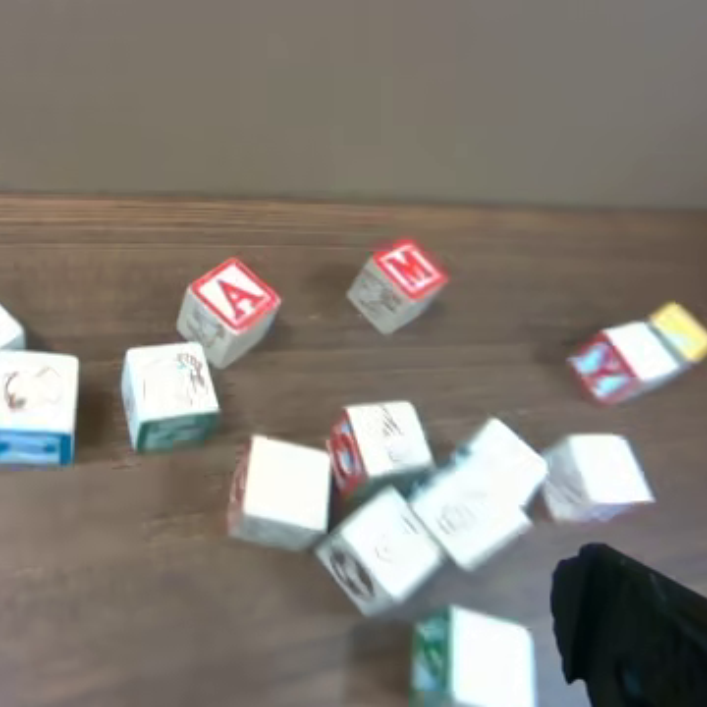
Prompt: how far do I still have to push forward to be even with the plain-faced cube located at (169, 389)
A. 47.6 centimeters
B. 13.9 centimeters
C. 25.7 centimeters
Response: B

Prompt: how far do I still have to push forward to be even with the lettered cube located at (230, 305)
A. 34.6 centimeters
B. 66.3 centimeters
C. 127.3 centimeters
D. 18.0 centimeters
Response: D

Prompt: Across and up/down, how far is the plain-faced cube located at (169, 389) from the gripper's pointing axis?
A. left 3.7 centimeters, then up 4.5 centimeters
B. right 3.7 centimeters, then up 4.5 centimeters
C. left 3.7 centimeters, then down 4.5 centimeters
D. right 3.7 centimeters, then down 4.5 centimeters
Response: C

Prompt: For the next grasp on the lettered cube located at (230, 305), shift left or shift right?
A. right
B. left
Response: B

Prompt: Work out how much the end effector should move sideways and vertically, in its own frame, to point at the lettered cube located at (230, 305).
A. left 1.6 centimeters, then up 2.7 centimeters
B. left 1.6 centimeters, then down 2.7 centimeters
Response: B

